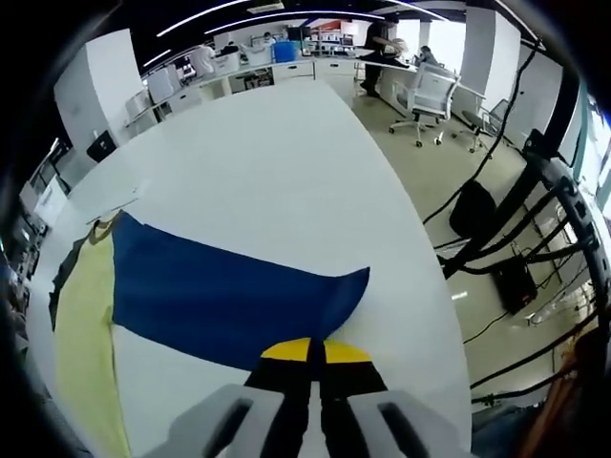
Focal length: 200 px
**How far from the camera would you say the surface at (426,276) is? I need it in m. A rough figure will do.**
0.17

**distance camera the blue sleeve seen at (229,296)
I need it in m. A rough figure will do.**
0.16

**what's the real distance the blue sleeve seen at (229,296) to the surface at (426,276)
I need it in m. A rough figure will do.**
0.18

